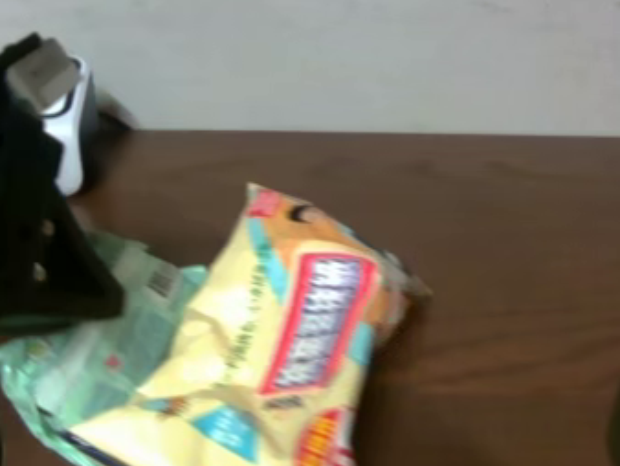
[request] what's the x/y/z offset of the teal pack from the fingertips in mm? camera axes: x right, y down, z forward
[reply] (-100, 31, 170)
